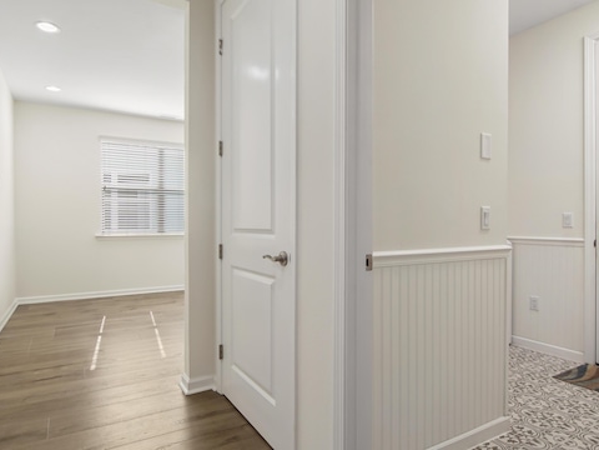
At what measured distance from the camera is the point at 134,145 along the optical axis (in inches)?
204

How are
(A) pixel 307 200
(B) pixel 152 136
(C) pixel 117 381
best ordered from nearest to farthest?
(A) pixel 307 200 → (C) pixel 117 381 → (B) pixel 152 136

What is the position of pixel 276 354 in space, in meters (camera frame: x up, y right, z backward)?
(-0.59, -0.11, -1.66)

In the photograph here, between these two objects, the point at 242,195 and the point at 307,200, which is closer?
the point at 307,200

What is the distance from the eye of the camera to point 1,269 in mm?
3521

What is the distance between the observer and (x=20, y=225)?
14.4 feet

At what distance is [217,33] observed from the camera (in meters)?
2.24

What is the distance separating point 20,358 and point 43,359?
19cm

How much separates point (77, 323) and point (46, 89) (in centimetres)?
264

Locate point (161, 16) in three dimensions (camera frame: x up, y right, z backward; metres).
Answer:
(1.54, -1.03, -2.65)

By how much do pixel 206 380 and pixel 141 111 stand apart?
159 inches

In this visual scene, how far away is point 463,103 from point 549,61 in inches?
83.0

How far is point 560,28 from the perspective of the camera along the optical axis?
3.10 m

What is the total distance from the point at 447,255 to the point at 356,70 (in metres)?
0.88

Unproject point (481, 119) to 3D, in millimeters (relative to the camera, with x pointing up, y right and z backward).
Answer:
(495, 846, -1791)

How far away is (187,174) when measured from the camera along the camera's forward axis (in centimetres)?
224

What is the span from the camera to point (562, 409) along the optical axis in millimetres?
2186

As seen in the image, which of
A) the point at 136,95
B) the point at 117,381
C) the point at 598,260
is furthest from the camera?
the point at 136,95

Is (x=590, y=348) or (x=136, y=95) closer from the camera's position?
(x=590, y=348)

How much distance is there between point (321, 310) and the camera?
138cm

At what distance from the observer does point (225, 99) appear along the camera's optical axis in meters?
2.16

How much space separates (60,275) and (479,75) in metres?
5.09
